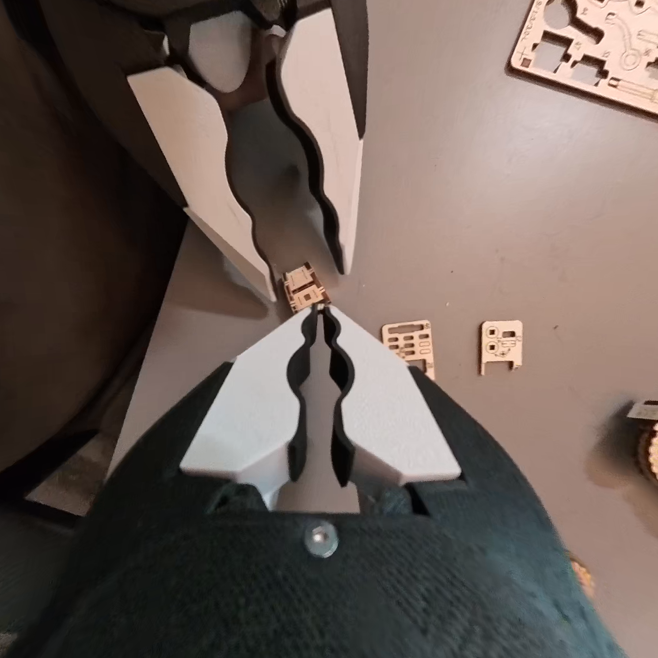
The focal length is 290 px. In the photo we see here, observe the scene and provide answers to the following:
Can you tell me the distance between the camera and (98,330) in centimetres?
19.9

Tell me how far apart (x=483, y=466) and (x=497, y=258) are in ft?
0.47

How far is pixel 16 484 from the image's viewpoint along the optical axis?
23.7 centimetres

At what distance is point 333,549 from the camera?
49 mm

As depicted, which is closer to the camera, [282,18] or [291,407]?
[291,407]

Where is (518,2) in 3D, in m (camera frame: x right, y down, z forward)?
(0.098, -0.169, 0.158)

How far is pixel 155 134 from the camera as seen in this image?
100mm

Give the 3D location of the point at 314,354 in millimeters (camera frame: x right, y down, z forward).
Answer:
(-10, 16, 185)

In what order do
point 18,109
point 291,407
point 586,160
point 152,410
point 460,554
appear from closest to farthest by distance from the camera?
point 460,554 < point 291,407 < point 18,109 < point 586,160 < point 152,410

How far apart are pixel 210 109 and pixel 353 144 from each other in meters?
0.06

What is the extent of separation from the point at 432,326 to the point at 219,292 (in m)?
0.13

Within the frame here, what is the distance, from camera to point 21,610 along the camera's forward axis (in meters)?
0.18

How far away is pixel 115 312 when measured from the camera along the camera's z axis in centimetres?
20.4

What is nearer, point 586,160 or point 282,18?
point 282,18

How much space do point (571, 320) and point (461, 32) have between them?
0.553 feet

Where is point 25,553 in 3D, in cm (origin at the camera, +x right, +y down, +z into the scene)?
(-19.5, 14.4, 18.2)

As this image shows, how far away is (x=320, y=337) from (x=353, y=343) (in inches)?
3.06

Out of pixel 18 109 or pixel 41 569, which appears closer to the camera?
pixel 18 109

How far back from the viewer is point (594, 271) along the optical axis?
17.0 cm

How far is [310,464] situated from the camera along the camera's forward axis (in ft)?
0.63

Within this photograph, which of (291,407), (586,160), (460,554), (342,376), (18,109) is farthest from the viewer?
(586,160)

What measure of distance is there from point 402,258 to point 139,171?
178 millimetres

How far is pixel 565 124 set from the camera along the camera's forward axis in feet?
0.54
